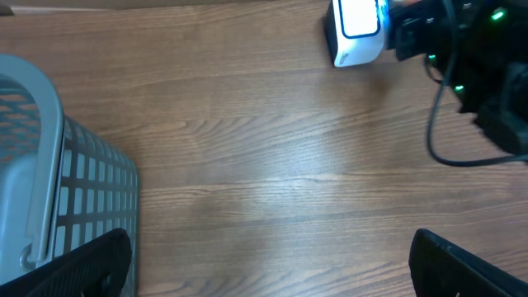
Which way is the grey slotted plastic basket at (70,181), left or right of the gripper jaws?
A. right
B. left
B.
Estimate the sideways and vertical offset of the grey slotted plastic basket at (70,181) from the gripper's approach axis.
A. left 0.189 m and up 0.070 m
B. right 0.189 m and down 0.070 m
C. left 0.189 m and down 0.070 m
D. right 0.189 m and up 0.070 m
C.
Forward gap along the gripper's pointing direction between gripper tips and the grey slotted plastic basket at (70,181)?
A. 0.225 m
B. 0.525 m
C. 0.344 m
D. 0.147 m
D.
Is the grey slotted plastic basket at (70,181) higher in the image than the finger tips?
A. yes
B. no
A.
